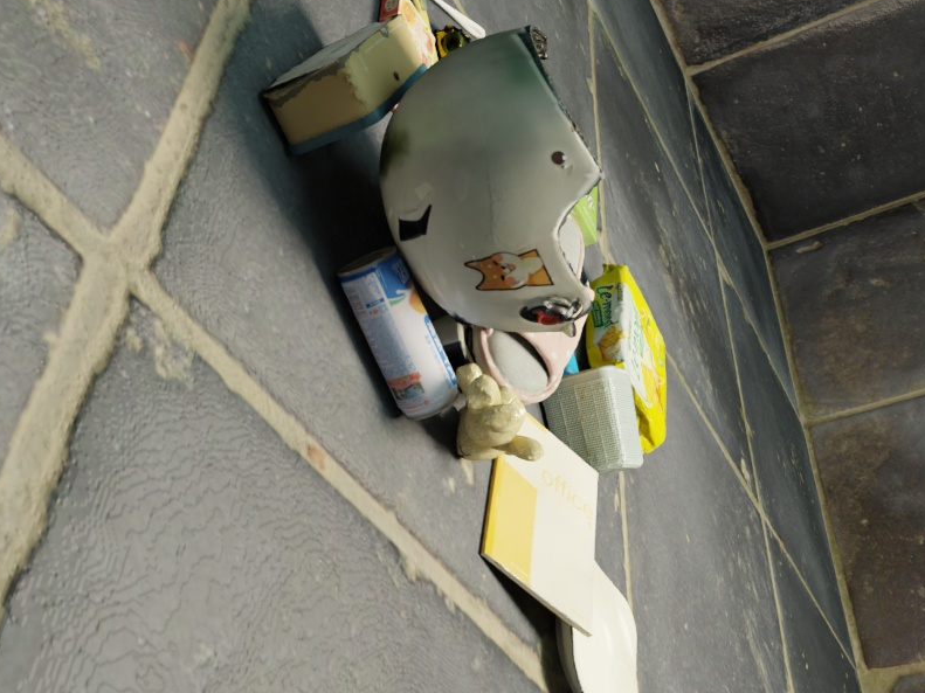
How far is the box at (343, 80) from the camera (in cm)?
88.9
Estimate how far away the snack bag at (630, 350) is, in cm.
145.5
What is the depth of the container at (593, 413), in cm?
120.5
